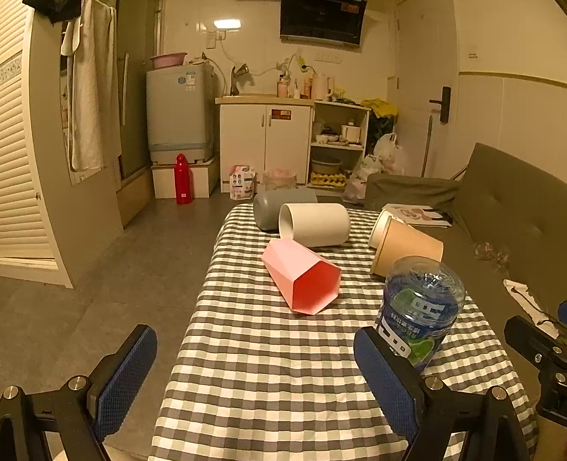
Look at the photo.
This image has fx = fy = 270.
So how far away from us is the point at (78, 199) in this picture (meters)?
0.971 m.
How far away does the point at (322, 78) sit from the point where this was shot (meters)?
1.899 m.
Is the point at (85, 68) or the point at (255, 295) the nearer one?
The point at (255, 295).
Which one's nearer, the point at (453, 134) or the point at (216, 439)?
The point at (216, 439).
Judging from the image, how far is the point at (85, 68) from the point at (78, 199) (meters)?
0.647 m.
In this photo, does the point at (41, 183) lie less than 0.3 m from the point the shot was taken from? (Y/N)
N.
